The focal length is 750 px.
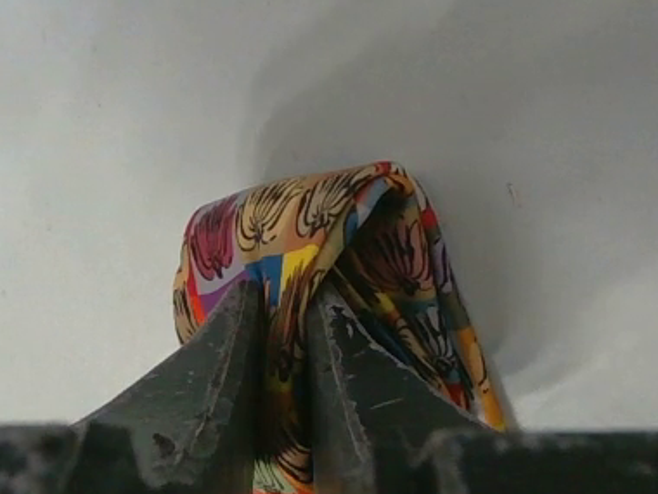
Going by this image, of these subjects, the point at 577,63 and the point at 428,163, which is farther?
the point at 428,163

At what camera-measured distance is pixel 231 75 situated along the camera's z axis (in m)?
0.17

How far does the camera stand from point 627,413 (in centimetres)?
14.4

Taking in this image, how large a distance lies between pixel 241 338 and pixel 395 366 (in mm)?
25

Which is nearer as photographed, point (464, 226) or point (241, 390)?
point (241, 390)

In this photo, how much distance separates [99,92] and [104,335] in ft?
0.28

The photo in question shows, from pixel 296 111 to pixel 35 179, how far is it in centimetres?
11.9

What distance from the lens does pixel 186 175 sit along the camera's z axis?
0.20 meters

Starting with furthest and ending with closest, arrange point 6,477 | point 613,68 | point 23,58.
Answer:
1. point 23,58
2. point 613,68
3. point 6,477

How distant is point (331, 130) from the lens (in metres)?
0.16

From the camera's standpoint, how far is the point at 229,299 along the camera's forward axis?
12.9 centimetres

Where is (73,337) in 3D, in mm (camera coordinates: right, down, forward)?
(-91, 32, 263)

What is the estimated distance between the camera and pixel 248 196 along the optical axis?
155 mm

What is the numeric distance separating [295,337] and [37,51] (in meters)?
0.14

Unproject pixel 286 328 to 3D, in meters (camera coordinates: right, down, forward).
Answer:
(-0.007, 0.014, 0.129)

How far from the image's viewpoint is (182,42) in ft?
0.59

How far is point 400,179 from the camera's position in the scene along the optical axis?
14.8 cm

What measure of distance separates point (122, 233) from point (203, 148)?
0.05m

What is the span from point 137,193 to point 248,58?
6.2 cm

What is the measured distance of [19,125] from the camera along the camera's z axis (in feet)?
0.78

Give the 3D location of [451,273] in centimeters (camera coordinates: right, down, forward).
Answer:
(2.5, 0.5, 15.4)

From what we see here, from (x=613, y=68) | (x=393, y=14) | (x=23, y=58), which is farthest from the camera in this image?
(x=23, y=58)

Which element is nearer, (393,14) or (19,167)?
(393,14)
